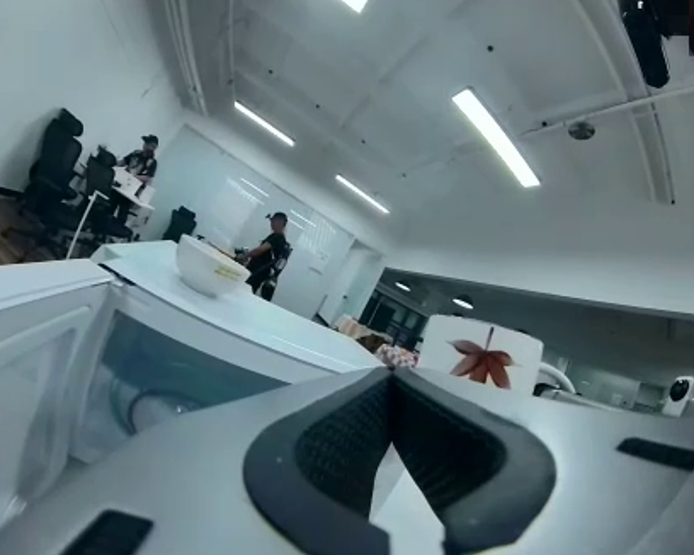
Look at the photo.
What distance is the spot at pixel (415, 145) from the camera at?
3.68 m
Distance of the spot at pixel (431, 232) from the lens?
4.78 m
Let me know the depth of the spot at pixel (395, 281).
5.59 m
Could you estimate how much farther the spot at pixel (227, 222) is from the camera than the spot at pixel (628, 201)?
3.01 m
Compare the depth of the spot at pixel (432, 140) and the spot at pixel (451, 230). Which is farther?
the spot at pixel (451, 230)
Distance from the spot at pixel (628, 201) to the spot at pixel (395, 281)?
4.43 m
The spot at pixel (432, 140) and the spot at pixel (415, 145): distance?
0.39 m
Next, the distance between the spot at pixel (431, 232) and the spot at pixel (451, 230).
0.53 m
